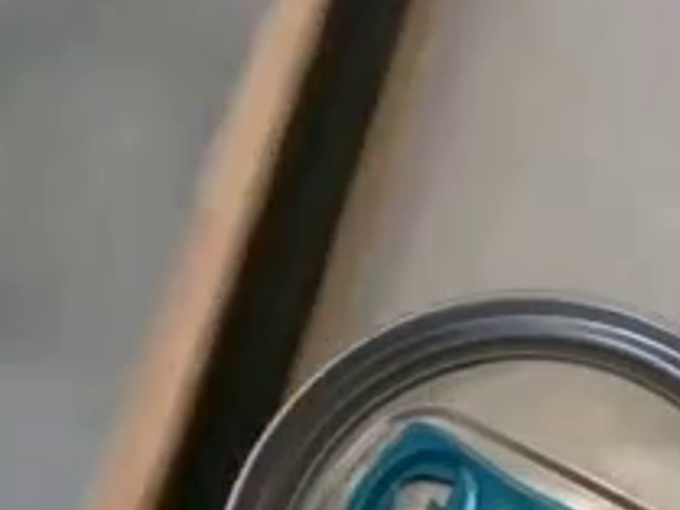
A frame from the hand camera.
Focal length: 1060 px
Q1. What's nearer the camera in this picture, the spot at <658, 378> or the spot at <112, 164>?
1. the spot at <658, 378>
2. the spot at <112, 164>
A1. 1. the spot at <658, 378>

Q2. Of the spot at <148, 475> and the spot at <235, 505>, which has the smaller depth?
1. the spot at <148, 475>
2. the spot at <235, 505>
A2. 2. the spot at <235, 505>

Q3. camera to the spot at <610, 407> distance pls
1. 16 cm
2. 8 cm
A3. 2. 8 cm

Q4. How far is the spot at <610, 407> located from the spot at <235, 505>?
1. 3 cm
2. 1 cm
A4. 1. 3 cm

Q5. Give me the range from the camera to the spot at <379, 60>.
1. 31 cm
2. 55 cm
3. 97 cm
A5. 1. 31 cm

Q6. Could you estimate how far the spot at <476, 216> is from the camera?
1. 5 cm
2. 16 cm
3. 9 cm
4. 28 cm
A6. 4. 28 cm

